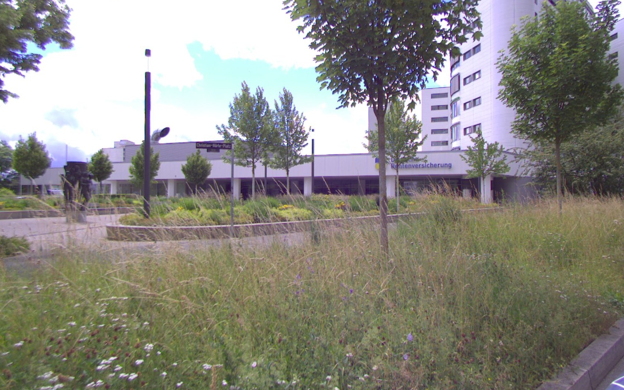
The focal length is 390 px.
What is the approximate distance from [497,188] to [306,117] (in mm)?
32242

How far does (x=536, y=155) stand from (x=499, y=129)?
29062 mm

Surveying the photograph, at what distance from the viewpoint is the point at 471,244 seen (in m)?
7.20

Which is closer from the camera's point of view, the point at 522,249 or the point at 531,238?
the point at 522,249

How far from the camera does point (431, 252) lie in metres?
7.09

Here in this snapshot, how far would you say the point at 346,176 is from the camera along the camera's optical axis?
48.2m

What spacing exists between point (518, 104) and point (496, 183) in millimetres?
37516

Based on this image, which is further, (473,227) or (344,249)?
(473,227)

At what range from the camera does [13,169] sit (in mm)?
30549

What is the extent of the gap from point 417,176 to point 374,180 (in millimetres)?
8335

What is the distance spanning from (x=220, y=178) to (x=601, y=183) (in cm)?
4276

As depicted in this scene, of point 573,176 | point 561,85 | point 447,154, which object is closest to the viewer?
point 561,85

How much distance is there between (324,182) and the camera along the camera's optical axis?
58.3 metres

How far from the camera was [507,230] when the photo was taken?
7370 millimetres

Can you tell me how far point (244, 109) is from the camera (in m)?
19.1

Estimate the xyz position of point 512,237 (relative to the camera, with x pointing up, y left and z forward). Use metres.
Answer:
(-0.71, -3.49, 6.82)

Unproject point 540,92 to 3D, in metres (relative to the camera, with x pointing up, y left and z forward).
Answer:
(2.89, -6.66, 11.37)

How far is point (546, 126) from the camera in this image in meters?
11.9

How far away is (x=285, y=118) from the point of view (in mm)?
22583

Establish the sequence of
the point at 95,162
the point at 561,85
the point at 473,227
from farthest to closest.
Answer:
the point at 95,162 → the point at 561,85 → the point at 473,227

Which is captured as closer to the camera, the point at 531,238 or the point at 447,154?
the point at 531,238

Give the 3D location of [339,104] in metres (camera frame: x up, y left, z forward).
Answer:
(1.38, -0.44, 6.18)

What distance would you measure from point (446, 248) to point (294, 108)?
1762 centimetres
